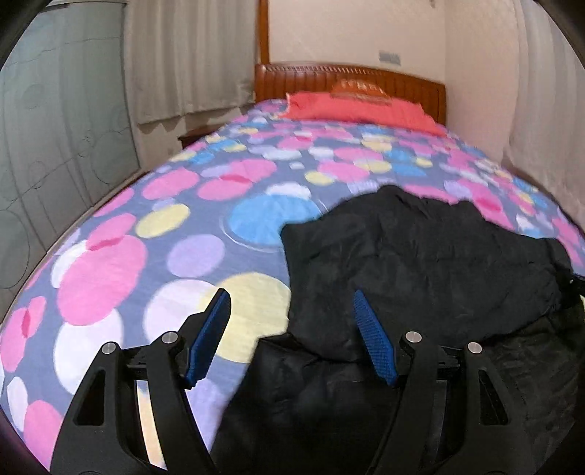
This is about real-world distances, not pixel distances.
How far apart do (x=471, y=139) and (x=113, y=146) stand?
112.53 inches

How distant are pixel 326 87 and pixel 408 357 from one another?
171.1 cm

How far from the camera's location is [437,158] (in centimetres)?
61.9

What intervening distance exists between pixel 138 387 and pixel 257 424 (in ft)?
0.365

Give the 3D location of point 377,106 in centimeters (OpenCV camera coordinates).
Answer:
(46.5, -74.4, 104.8)

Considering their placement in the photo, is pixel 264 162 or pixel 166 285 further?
pixel 264 162

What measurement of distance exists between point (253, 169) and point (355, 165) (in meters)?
0.244

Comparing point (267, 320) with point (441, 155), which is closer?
point (267, 320)

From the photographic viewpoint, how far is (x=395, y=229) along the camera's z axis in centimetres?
25.0

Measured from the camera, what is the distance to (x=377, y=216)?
264mm

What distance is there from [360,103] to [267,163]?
2.921ft

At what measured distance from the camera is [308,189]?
0.408 metres

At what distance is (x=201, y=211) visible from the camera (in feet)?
1.141

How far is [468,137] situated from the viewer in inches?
40.56

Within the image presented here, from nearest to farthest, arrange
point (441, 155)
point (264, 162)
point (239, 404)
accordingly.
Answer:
point (239, 404) < point (264, 162) < point (441, 155)

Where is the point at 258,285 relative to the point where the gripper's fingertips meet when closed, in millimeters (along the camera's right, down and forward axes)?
(-37, 14, 97)

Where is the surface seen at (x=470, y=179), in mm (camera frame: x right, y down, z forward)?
(505, -168, 485)

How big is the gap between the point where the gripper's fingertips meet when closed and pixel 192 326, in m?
0.066

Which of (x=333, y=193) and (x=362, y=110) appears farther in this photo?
(x=362, y=110)

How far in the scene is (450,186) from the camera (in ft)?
1.423

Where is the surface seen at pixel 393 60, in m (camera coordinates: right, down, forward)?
(0.736, -1.333, 1.167)

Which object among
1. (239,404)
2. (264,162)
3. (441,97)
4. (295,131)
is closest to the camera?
(239,404)

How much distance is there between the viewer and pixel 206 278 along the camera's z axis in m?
0.232

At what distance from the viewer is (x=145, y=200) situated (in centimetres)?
39.1

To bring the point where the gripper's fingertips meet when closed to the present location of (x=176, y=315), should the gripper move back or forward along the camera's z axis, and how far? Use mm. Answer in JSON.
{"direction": "forward", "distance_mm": 60}

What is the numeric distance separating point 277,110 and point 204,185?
1088 millimetres

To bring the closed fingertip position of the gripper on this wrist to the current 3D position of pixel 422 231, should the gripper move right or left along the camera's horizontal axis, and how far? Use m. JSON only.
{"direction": "right", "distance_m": 0.163}
